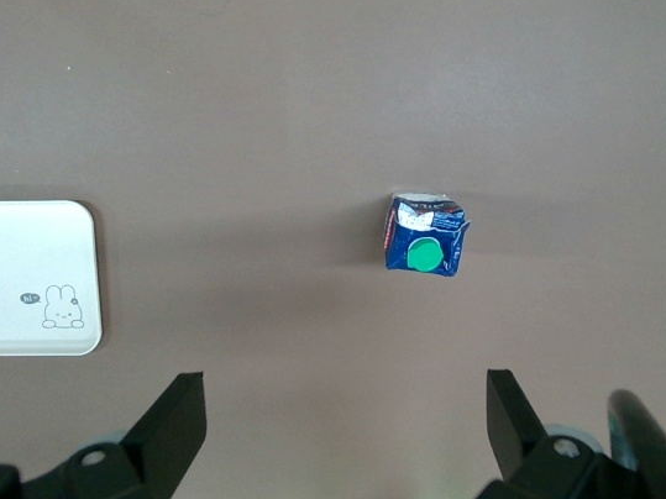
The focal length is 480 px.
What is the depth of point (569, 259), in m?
0.650
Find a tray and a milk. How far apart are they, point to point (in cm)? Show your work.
Tray: pixel (35, 277), depth ~ 66.2 cm
Milk: pixel (424, 237), depth ~ 44.6 cm
Gap across the image ~ 52.7 cm
Depth gap = 66.2 - 44.6 = 21.6 cm
Total distance = sqrt(gap across the image**2 + depth gap**2) = sqrt(52.7**2 + 21.6**2) = 57.0 cm
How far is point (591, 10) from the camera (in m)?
0.611
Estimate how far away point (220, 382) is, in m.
0.682
